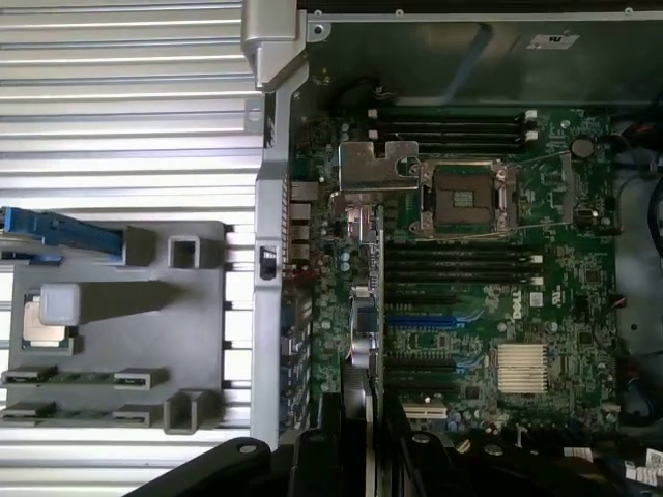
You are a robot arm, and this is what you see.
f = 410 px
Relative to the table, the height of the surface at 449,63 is 3.5 in.
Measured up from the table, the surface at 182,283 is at 0.0 in.
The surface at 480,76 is 2.6 in above the table.
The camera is 15.8 in above the table.
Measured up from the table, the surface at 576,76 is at 2.6 in.
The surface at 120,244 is 1.7 in above the table.
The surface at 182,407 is 1.0 in above the table.
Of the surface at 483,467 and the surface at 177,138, the surface at 177,138 is lower.
